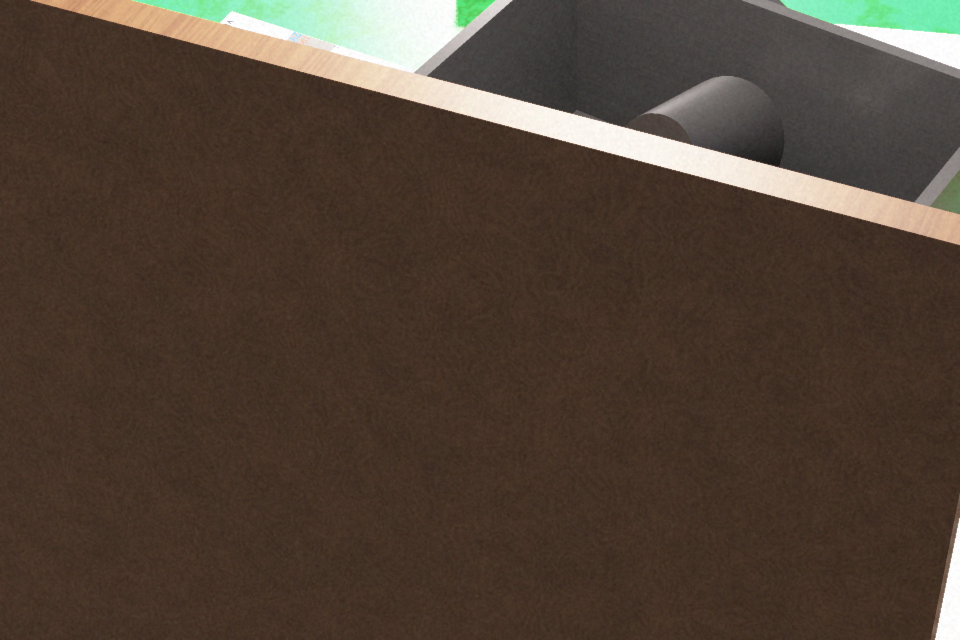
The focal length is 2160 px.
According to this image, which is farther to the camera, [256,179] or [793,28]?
[793,28]

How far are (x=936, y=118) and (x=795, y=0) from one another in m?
0.361

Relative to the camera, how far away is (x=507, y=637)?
1.292 meters

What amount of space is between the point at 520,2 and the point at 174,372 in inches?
20.63

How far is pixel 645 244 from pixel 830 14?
0.934 metres

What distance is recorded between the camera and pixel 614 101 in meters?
1.780

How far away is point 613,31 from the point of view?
1733 mm

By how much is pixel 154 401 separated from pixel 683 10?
59.9cm

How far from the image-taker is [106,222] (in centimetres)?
119.5

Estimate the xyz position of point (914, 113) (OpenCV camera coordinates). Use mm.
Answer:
(322, -153, 1604)

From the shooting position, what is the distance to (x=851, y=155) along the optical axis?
5.460 ft

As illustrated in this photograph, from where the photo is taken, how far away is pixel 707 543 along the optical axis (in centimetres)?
115.8

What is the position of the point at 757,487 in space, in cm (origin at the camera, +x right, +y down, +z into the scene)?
(14.3, 8.6, 111.2)

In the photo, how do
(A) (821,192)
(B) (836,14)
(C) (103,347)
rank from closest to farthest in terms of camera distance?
(A) (821,192)
(C) (103,347)
(B) (836,14)

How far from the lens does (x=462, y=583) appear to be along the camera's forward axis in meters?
1.275

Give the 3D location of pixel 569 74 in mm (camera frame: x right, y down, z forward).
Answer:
(73, -202, 1775)

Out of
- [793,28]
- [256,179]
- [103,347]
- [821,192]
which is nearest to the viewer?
[821,192]

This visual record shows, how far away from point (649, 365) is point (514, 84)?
64.8cm

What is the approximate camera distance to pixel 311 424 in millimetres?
1236

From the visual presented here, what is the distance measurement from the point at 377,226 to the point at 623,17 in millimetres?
664

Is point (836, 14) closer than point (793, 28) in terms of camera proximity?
No

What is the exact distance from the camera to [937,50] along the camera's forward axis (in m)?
1.866
